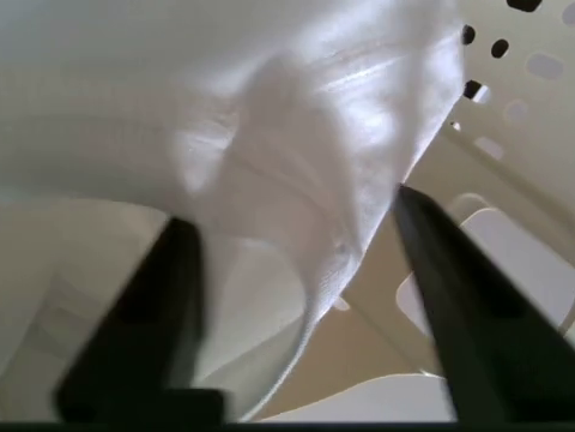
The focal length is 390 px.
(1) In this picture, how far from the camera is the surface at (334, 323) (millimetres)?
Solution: It's roughly 279 mm from the lens.
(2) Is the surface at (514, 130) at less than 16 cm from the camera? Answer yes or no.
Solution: no
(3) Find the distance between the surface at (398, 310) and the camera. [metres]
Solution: It's about 0.291 m away.
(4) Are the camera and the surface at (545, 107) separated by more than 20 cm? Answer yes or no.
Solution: yes
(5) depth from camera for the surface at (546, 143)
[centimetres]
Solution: It's roughly 28.1 cm from the lens.
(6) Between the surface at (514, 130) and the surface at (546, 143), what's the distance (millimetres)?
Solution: My estimate is 25 mm.
